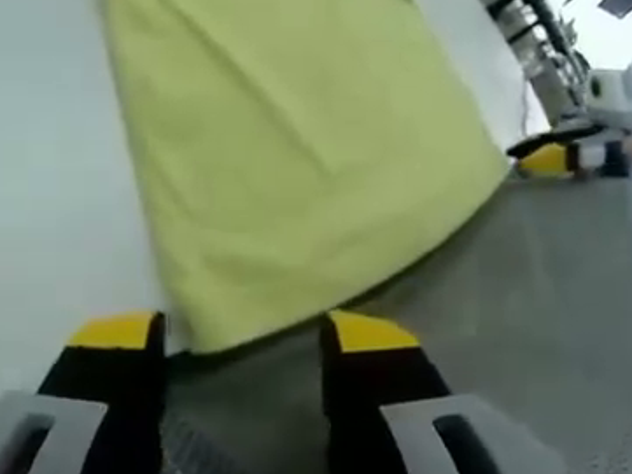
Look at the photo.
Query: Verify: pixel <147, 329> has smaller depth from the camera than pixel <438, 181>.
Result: Yes.
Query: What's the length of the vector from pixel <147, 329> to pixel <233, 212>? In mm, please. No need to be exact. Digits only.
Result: 69
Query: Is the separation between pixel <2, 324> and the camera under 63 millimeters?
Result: No.
